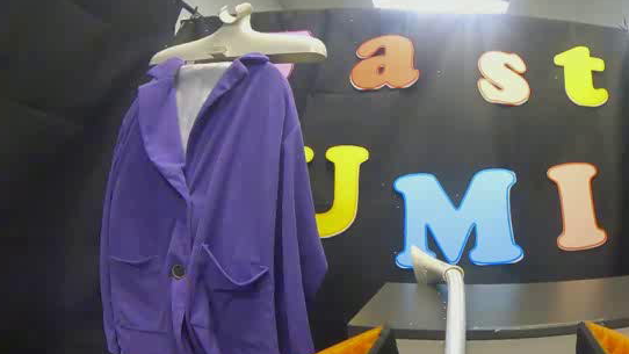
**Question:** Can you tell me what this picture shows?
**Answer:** A purple jacket hangs on a pale hanger in front of a black backdrop decorated with colourful letters, with a grey surface at the lower right.

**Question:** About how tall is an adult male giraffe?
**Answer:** About 5 to 5.5 metres

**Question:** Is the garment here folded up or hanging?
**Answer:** It is hanging up.

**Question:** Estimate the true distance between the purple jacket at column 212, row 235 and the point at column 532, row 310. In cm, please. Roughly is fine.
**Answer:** 47cm.

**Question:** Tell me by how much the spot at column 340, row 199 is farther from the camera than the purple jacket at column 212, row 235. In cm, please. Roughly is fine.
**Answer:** 57cm.

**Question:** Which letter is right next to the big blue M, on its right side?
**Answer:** The orange letter I

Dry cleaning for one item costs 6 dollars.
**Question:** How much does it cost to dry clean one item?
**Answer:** It costs 6 dollars.

